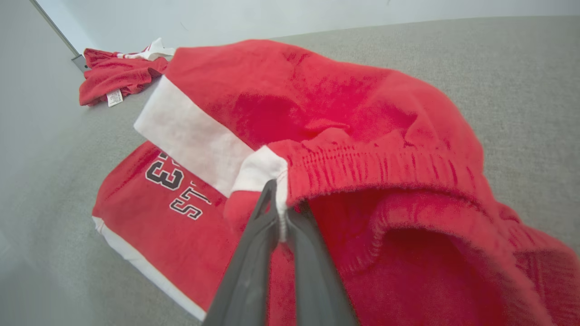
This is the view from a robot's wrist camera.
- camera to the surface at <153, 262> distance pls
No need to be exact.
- About 16 centimetres.
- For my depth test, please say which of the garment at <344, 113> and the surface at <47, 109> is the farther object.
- The surface at <47, 109>.
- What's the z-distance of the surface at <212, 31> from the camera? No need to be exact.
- About 65 centimetres.
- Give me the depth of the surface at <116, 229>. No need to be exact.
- About 18 centimetres.
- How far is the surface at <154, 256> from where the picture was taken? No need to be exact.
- About 16 centimetres.
